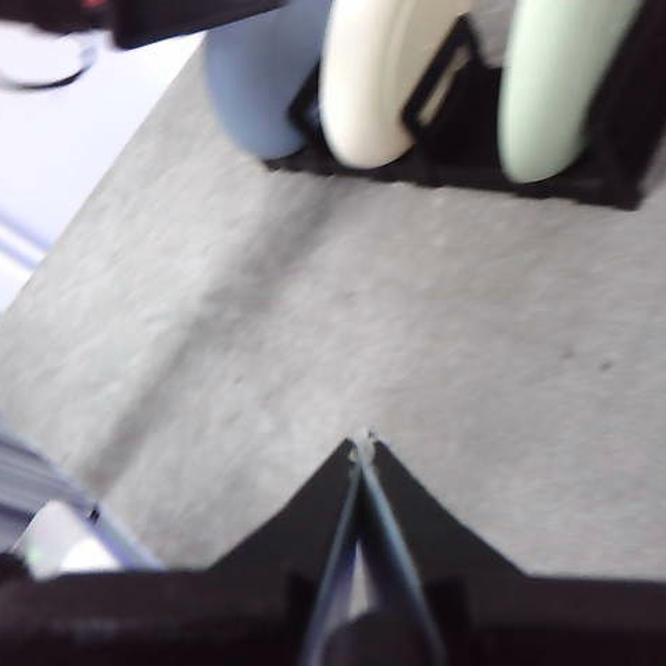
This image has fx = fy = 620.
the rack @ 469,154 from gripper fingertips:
41 cm
